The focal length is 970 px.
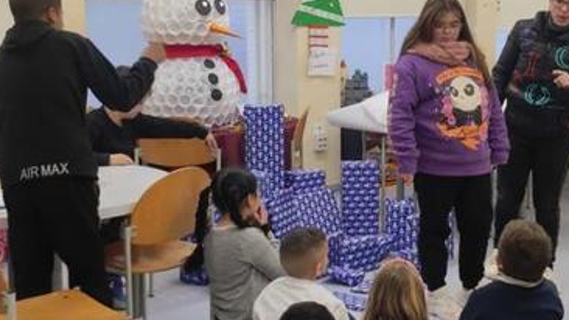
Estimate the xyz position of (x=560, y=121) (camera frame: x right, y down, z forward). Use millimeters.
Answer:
(1232, -169, 4264)

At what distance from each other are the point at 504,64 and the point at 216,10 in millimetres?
1379

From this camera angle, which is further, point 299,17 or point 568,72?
point 299,17

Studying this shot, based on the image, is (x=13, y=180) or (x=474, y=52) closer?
(x=13, y=180)

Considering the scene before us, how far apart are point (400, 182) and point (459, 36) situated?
1.09 metres

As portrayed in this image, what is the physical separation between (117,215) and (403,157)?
115 centimetres

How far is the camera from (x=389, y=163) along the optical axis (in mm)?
6670

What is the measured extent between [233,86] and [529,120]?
142 centimetres

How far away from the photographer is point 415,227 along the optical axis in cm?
513

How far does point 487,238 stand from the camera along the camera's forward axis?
4143 mm

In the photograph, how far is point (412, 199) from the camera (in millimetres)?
5528

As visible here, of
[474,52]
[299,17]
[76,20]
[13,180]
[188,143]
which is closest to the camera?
[13,180]

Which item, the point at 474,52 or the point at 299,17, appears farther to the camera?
the point at 299,17

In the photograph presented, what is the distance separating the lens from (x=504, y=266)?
2.98 meters

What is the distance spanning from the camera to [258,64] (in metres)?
7.33

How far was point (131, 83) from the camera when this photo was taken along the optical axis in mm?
3301

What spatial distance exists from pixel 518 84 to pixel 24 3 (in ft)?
7.40

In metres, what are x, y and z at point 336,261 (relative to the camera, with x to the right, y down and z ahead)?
(0.27, 0.52, 4.98)

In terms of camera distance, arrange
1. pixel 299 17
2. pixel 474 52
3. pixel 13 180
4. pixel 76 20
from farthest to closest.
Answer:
pixel 299 17 > pixel 76 20 > pixel 474 52 > pixel 13 180

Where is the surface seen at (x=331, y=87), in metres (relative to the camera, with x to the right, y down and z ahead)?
(0.36, -0.55, 7.33)

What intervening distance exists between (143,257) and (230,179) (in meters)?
0.45

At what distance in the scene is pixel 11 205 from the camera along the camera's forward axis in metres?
3.12

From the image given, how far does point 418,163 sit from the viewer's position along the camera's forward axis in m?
3.94
